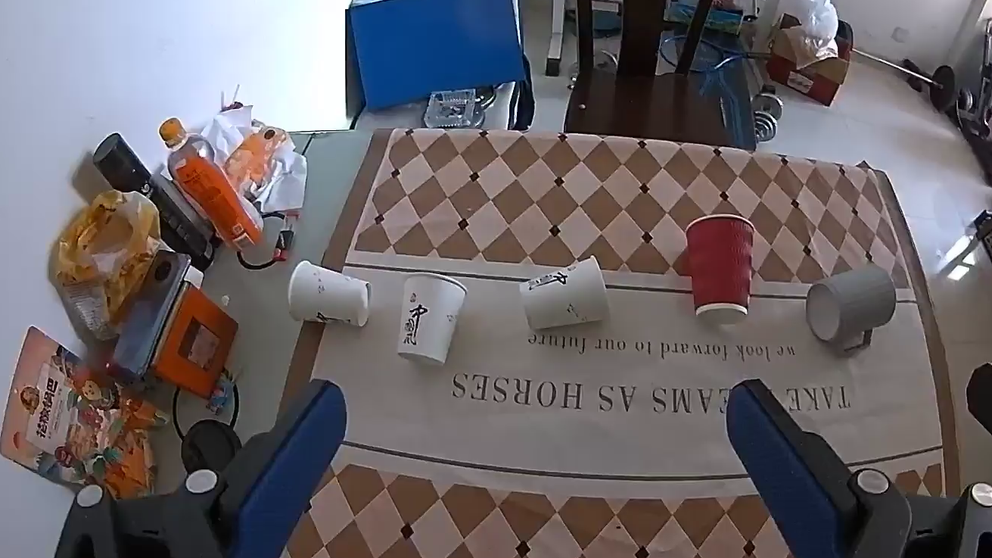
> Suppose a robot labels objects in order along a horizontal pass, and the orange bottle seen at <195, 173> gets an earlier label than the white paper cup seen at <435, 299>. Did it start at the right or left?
left
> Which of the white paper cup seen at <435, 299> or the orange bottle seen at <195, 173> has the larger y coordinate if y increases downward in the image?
the white paper cup
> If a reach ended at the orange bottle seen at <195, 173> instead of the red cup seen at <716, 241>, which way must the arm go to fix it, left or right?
right
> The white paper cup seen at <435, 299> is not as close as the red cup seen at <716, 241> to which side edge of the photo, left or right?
right
